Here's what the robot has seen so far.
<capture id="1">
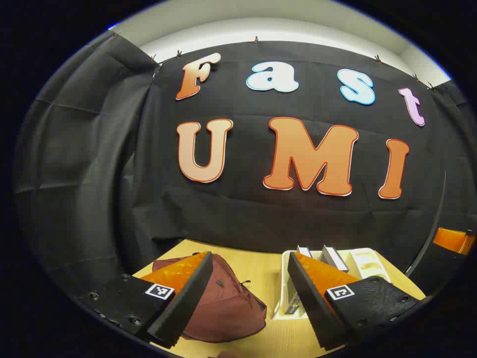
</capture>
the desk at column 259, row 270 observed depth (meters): 0.604
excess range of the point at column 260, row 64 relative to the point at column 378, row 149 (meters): 0.101
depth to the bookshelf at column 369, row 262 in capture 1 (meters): 0.354
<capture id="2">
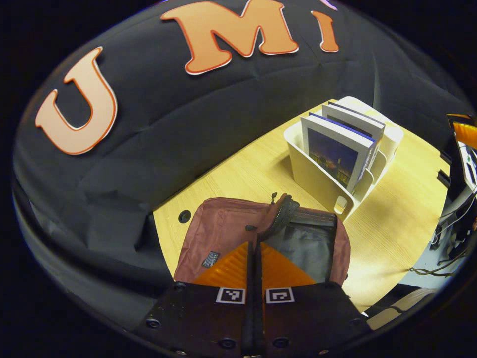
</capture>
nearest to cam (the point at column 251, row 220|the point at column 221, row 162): point at column 251, row 220
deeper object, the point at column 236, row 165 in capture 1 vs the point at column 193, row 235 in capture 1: point at column 193, row 235 in capture 1
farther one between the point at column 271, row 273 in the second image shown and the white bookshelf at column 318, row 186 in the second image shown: white bookshelf at column 318, row 186 in the second image shown
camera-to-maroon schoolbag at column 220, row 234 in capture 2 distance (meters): 0.380
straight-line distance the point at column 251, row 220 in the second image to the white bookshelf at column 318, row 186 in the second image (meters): 0.204
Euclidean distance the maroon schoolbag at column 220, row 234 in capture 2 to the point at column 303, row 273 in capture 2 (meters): 0.322
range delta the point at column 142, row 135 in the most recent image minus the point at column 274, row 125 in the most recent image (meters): -0.270
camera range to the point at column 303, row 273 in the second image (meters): 0.084
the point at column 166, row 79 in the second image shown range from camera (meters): 0.294
